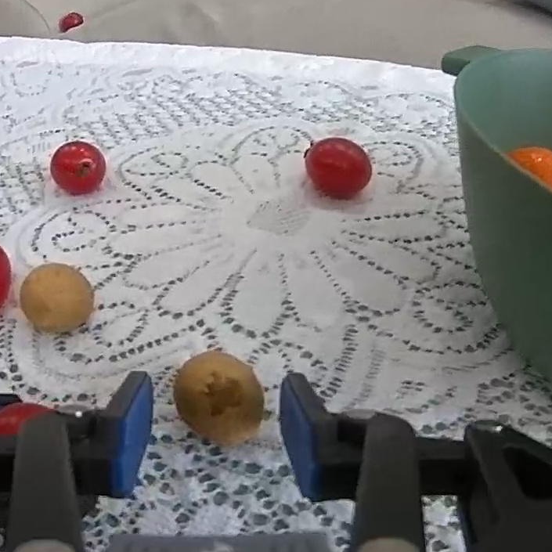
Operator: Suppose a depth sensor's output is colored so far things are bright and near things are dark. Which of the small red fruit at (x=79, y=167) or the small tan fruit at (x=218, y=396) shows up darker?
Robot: the small tan fruit
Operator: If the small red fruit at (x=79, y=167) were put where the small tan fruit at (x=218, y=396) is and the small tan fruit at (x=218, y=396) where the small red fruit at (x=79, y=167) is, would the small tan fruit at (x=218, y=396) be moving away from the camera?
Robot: yes
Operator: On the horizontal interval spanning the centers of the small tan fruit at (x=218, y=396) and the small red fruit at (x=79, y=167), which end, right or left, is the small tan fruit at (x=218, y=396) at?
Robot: right
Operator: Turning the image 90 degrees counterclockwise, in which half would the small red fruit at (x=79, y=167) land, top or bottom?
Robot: bottom
